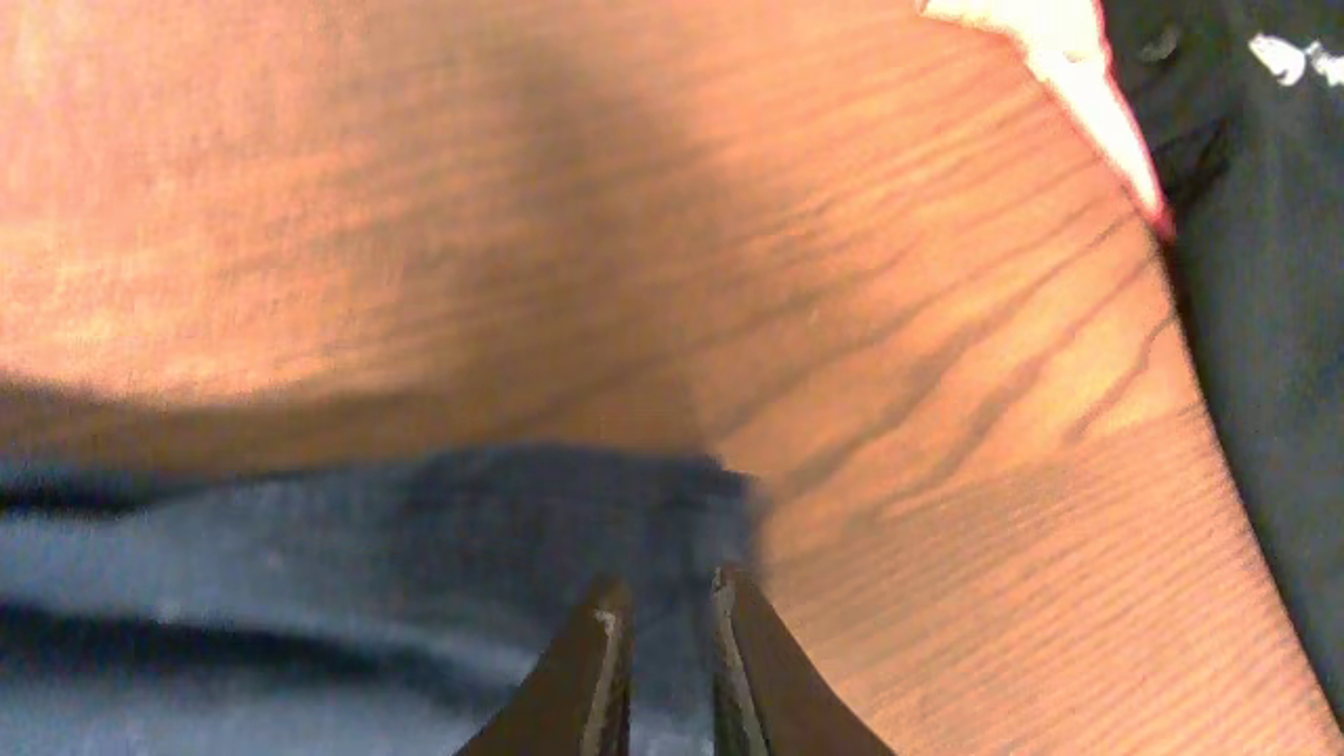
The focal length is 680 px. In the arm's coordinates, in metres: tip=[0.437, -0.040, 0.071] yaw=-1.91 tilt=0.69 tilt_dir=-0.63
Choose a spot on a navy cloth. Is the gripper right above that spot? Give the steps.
Navy cloth: pixel (316, 612)
Spot straight below the gripper: (593, 585)
Gap right in the image: about -0.064 m
Gap up in the image: about -0.006 m
Image right, in the arm's axes = (cos(yaw), sin(yaw)) = (cos(-1.91), sin(-1.91)) = (-0.333, -0.943)
Image up, in the arm's axes = (-sin(yaw), cos(yaw)) = (0.943, -0.333)
Move = gap right * image right + gap up * image up = -0.064 * (-0.333, -0.943) + (-0.006) * (0.943, -0.333) = (0.016, 0.062) m
Target = tip + move = (0.437, -0.040) + (0.016, 0.062) = (0.453, 0.022) m
Distance to move = sqrt(0.016^2 + 0.062^2) = 0.064 m
Lined up (within 0.02 m)? 0.064 >= 0.02, so no
